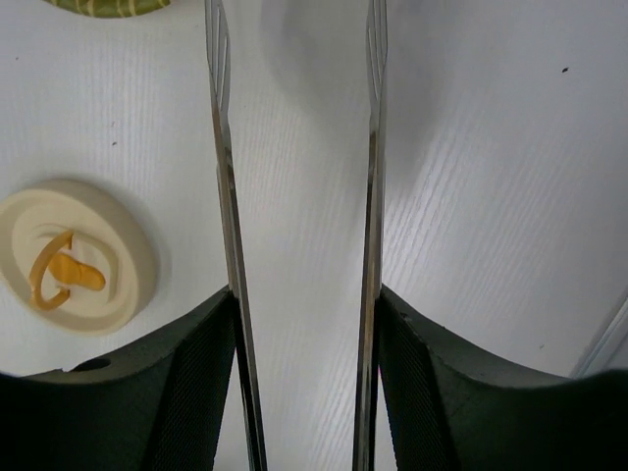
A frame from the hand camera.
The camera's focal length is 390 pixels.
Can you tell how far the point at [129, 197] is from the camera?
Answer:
Around 25.5 centimeters.
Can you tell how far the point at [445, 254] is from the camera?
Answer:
Around 23.4 centimeters.
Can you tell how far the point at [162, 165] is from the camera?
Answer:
Around 24.1 centimeters.
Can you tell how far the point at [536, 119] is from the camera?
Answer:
Around 19.6 centimeters.
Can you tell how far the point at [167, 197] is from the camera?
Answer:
Around 25.0 centimeters.
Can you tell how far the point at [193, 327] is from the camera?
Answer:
Around 9.8 centimeters.
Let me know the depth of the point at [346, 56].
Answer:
Around 19.9 centimeters.
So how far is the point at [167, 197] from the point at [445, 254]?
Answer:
Around 18.0 centimeters.
